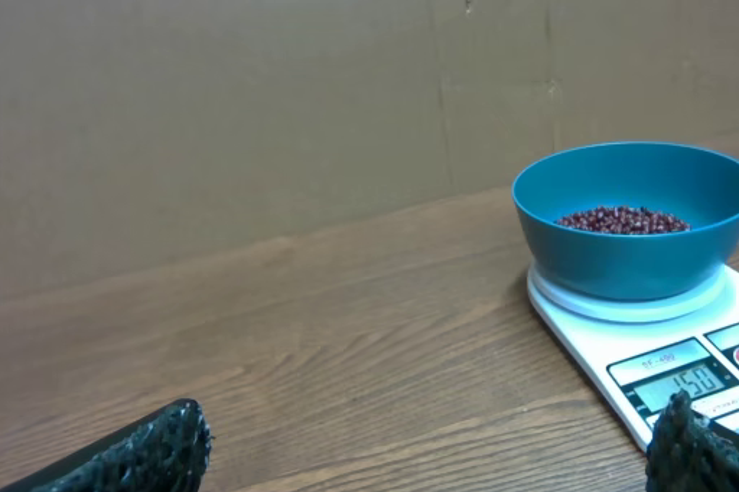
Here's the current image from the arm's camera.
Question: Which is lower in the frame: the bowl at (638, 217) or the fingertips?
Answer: The fingertips.

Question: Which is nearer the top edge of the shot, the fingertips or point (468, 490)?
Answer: The fingertips.

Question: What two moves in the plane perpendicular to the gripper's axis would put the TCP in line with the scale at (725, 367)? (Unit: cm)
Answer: 17.7 cm to the right / 11.2 cm down.

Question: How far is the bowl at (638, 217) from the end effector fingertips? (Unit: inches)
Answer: 13.0 in.

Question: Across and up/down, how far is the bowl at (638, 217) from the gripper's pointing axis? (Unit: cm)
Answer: 16.1 cm to the right / 6.2 cm down.

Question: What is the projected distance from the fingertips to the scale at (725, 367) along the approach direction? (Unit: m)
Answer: 0.158 m.

